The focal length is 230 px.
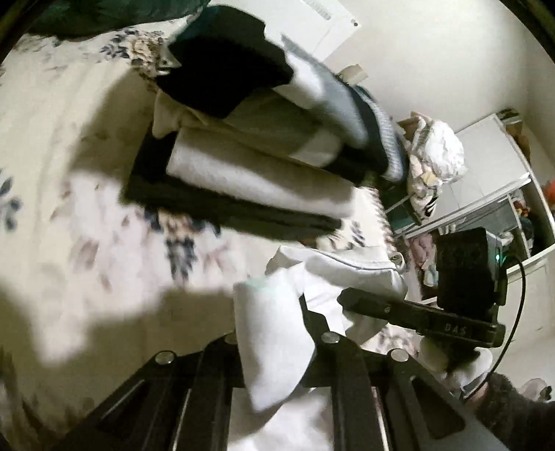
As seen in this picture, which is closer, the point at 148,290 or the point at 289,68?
the point at 289,68

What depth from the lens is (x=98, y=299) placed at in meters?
0.13

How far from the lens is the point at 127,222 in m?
0.17

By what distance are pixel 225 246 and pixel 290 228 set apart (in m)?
0.10

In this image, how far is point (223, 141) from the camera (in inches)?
7.24

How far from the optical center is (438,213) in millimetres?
1783

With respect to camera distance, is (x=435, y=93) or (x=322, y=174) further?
(x=435, y=93)

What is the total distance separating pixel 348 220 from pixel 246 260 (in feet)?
0.87

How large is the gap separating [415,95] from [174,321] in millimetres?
2281

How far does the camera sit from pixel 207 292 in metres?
0.20

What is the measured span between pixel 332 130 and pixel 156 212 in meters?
0.18

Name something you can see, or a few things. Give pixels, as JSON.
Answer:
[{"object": "white garment", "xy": [273, 335]}, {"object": "white shelf", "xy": [497, 192]}, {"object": "floral blanket", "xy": [75, 225]}]

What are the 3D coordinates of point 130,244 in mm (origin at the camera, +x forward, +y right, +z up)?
(167, -129, -16)

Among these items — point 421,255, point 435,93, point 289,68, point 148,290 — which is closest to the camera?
point 289,68

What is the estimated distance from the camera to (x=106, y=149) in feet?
0.56

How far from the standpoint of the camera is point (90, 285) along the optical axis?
5.03 inches

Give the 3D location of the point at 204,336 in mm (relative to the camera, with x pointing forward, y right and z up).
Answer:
(179, -67, -101)

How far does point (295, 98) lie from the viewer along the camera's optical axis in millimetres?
138
